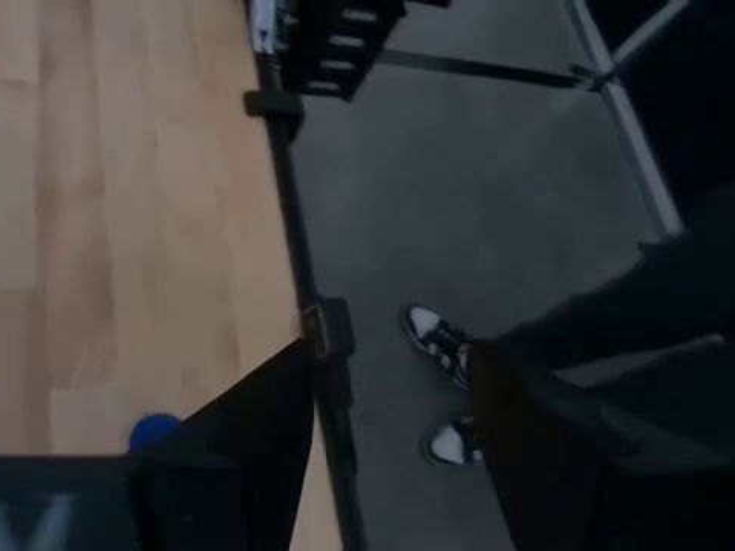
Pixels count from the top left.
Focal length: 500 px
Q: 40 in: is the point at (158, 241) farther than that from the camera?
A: No.
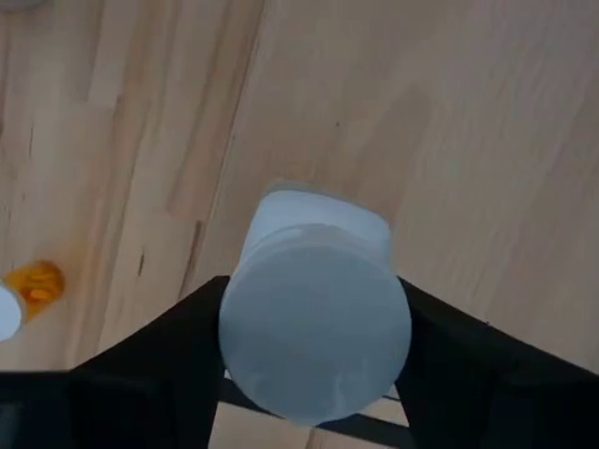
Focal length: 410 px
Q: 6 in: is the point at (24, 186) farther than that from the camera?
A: Yes.
